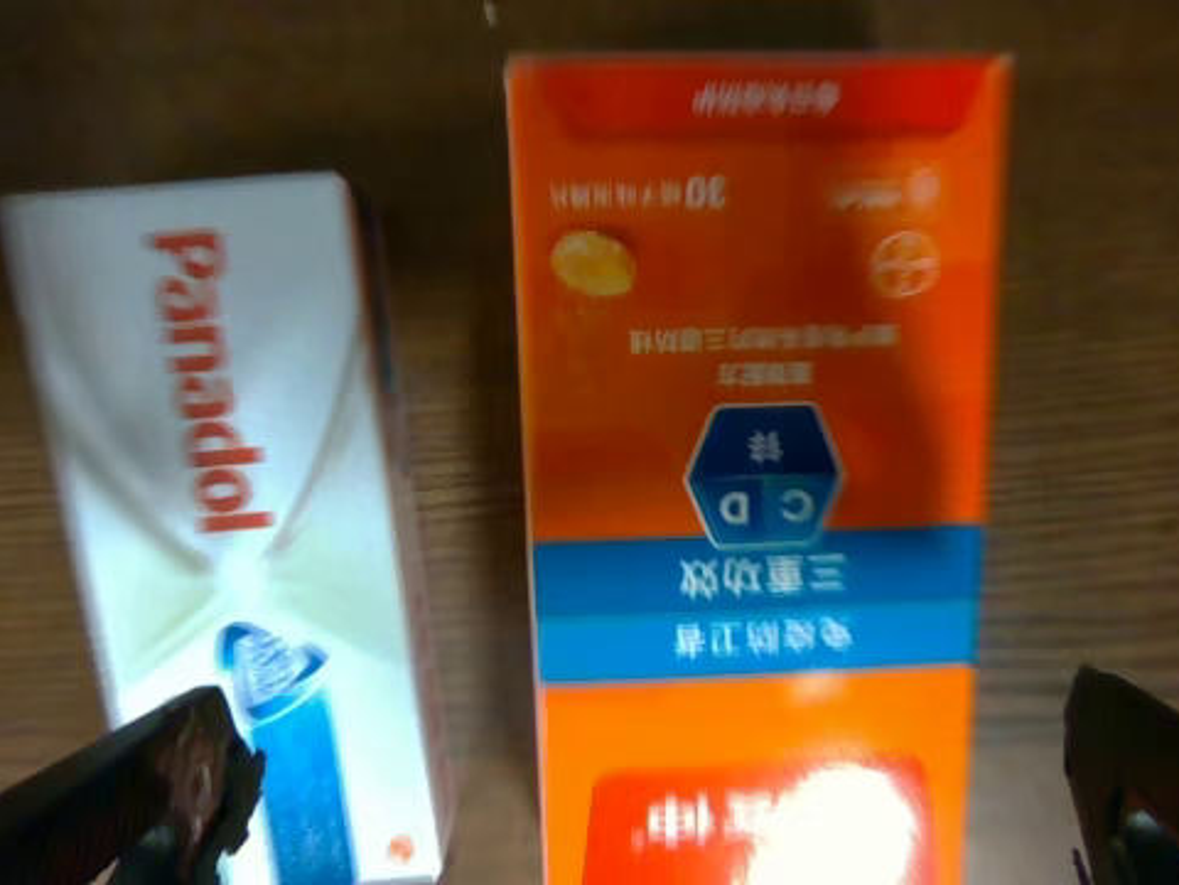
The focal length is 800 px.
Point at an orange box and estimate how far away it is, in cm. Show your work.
Pixel: (755, 192)
Endpoints: (526, 470), (986, 470)
Apparent size = 986 − 526 = 460 px
Actual size ≈ 6.7 cm
Depth = focal length × actual size ÷ apparent size = 800 × 6.7 ÷ 460 = 11.7 cm
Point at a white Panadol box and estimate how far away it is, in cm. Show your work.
Pixel: (202, 335)
Endpoints: (76, 570), (402, 498)
Apparent size = √((402 − 76)² + (570 − 498)²) = 334 px
Actual size ≈ 5.4 cm
Depth = focal length × actual size ÷ apparent size = 800 × 5.4 ÷ 334 = 12.9 cm
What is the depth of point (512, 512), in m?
0.15
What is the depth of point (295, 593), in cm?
13.0
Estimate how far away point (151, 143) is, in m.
0.14
